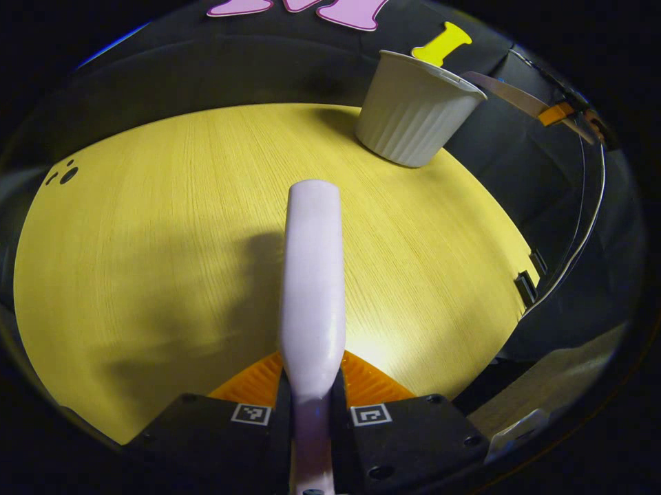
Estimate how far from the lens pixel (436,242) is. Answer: I'd say 27.5 centimeters.
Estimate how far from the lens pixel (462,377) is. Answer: I'd say 19.4 centimeters.
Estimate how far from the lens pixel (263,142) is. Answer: I'd say 27.3 centimeters.
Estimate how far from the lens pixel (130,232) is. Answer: I'd say 16.6 centimeters.
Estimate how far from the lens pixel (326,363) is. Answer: I'd say 9.1 centimeters.
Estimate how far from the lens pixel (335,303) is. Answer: I'd say 10.6 centimeters.
